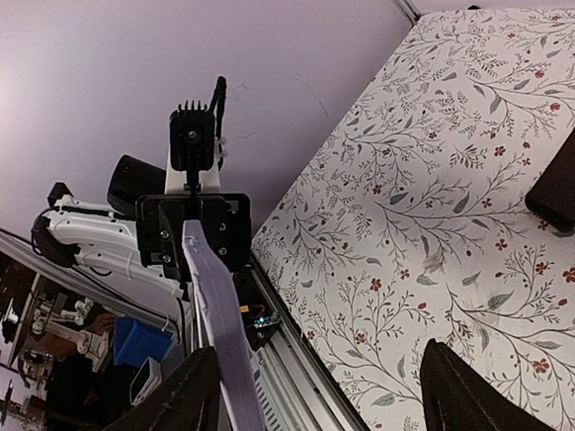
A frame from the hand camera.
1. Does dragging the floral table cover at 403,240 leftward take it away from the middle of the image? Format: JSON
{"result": "no"}
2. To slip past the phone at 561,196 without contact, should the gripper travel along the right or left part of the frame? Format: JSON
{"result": "left"}
